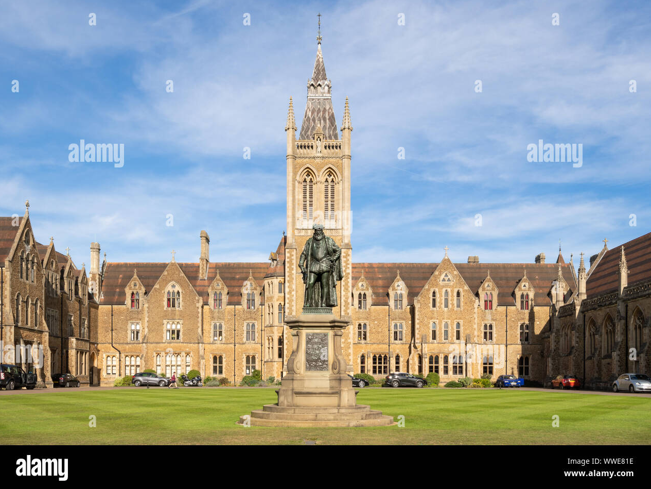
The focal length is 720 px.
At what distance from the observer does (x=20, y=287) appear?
169ft

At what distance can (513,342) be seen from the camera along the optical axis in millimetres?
69766

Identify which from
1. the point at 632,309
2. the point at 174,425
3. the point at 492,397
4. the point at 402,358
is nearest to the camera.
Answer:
the point at 174,425

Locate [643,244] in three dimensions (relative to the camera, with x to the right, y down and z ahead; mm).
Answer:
(24429, -1, 55526)

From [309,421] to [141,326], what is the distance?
5499 centimetres

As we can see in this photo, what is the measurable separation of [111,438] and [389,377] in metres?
44.1

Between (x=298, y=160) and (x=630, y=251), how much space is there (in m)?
30.2

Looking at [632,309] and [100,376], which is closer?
[632,309]

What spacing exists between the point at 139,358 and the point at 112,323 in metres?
4.50

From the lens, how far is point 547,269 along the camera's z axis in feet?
241

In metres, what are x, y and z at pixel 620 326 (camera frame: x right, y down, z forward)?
(20.48, 5.68, 50.21)

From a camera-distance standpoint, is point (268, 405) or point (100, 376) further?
point (100, 376)

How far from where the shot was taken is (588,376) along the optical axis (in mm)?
56612

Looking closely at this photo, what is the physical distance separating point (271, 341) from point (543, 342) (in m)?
25.9

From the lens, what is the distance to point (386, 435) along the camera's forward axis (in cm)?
1620

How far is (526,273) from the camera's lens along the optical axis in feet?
236

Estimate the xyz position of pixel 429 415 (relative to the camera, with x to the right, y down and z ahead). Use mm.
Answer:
(3282, 5352, 22705)

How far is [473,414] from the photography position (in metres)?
22.7

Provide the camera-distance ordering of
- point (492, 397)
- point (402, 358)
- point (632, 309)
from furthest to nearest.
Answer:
point (402, 358), point (632, 309), point (492, 397)

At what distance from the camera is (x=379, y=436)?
52.4 ft

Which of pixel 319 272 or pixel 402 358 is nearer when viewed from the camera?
pixel 319 272

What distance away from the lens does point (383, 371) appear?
228 ft

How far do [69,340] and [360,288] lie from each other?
2721 centimetres
